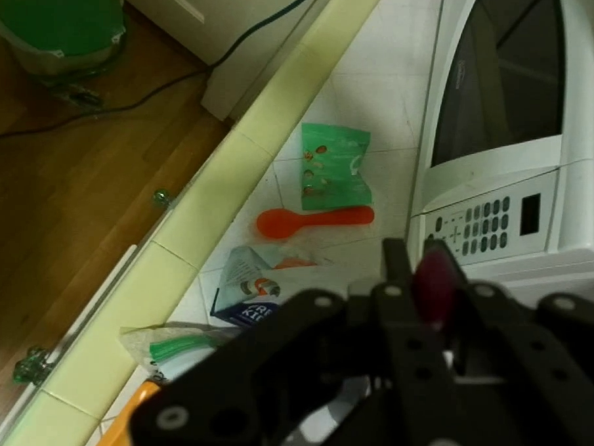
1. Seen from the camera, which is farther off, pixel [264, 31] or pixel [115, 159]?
pixel [115, 159]
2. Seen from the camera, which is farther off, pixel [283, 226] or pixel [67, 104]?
pixel [67, 104]
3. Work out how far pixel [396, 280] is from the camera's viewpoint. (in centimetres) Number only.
13.5
